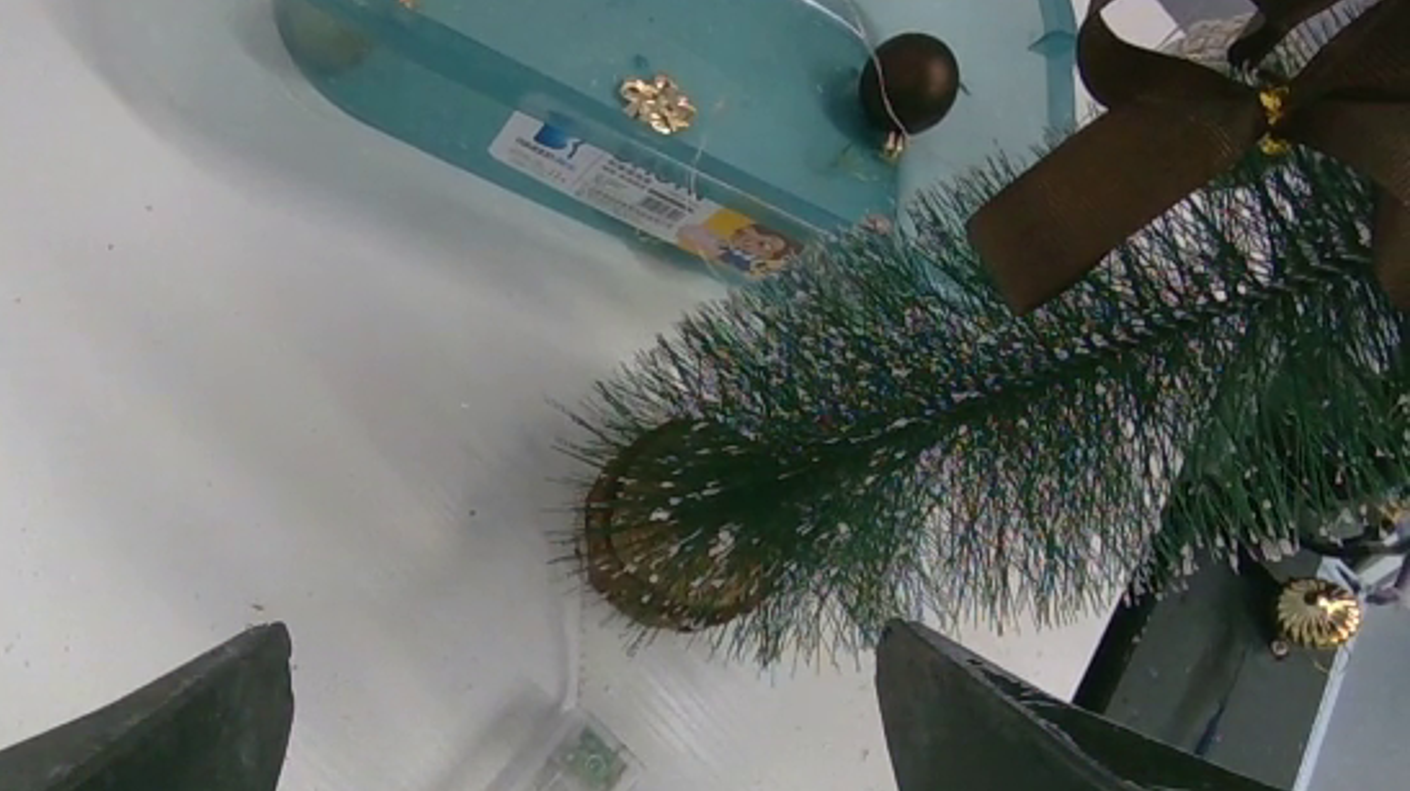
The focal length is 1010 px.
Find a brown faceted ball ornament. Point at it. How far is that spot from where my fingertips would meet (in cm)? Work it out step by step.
Where the fingertips would meet: at (581, 645), depth ≈ 14.9 cm
Brown faceted ball ornament: at (908, 81), depth ≈ 48.1 cm
Forward = object depth − fingertip depth = 48.1 − 14.9 = 33.2 cm
Right of the fingertips ≈ 15.3 cm
Down from the fingertips ≈ -23.2 cm
Straight-line distance = √(forward² + right² + down²) = √(33.2² + 15.3² + (-23.2)²) = 43.3 cm
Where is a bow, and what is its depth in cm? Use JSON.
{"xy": [1179, 124], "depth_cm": 16.2}
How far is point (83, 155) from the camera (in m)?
0.341
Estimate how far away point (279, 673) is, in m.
0.146
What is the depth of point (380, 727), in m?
0.329
